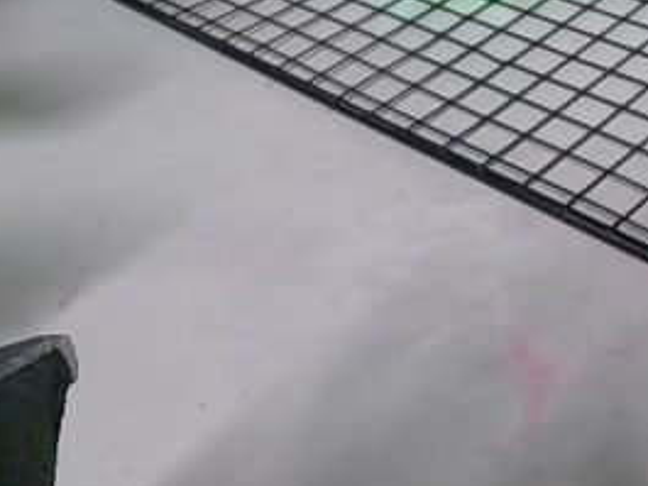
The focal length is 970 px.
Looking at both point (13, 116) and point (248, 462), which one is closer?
point (248, 462)

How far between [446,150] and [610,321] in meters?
0.07

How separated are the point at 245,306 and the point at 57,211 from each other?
0.06 meters

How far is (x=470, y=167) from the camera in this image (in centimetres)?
24.2

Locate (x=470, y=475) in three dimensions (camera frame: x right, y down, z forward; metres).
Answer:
(0.027, 0.043, 0.175)

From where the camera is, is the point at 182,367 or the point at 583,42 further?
the point at 583,42

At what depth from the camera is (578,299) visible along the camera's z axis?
20.5cm

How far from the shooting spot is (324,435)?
18.5cm

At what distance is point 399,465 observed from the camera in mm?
178

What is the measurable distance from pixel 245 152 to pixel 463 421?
10.4 cm

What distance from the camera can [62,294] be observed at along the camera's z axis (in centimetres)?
22.2

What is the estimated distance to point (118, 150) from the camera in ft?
0.86

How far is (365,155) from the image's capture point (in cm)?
25.1

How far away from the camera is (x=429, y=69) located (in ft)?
0.91

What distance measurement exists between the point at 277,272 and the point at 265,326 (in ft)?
0.05

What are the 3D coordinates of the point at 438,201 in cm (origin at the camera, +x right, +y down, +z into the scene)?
(2.8, -1.0, 23.4)

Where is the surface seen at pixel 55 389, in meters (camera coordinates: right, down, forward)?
(-0.028, 0.015, 0.097)

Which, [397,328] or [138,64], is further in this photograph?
[138,64]

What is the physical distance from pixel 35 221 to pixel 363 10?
4.95 inches

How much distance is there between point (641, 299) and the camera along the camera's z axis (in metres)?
0.20

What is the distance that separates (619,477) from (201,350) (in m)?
0.09
